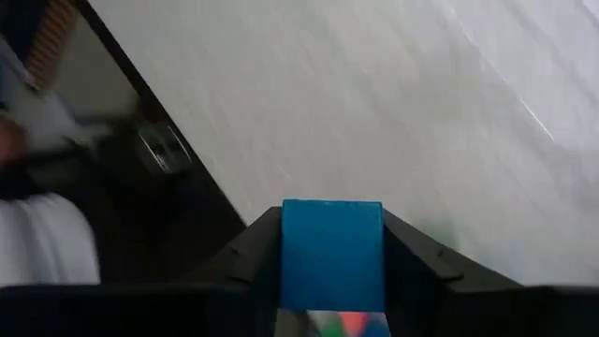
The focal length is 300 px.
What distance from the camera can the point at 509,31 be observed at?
230mm

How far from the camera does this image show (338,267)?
3.40 inches

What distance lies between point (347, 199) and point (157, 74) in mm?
299

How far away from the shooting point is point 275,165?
0.365m

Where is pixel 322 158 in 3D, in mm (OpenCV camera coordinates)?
(25, -12, 334)

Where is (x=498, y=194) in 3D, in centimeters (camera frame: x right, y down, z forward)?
(17.5, 2.2, 26.6)

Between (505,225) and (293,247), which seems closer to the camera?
(293,247)

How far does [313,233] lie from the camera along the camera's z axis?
0.288 ft

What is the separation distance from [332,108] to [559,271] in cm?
25.0

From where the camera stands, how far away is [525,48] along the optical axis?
228 millimetres

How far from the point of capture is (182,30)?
1.198 feet

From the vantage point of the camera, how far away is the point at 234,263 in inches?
2.55

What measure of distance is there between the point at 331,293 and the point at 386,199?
244 mm

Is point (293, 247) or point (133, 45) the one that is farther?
point (133, 45)

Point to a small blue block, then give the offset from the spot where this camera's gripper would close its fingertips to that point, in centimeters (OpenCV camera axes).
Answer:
[331, 253], offset (-0.1, 0.5, -2.2)

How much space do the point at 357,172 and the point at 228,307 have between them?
28.3 centimetres

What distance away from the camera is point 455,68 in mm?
254

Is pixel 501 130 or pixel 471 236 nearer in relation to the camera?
pixel 501 130
